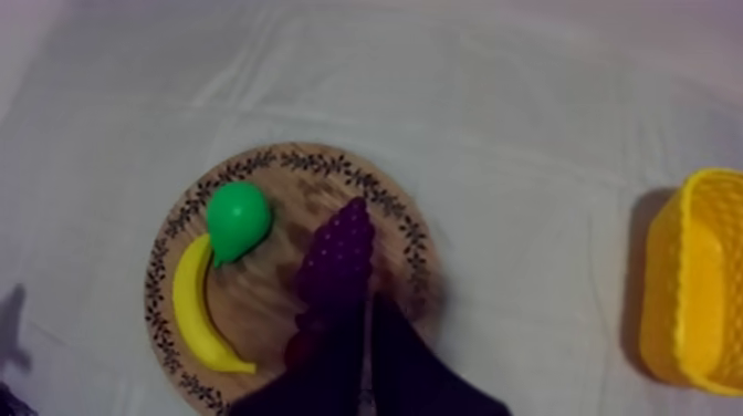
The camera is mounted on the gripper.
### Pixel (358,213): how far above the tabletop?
1.5 in

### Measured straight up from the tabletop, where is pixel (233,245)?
1.3 in

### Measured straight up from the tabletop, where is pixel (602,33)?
1.1 in

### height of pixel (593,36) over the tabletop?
0.8 in

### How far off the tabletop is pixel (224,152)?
0.0 in

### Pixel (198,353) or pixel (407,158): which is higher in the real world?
pixel (198,353)

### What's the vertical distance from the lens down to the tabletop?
16.0 in

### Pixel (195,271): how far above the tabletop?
1.1 in

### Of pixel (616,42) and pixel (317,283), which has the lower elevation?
pixel (616,42)

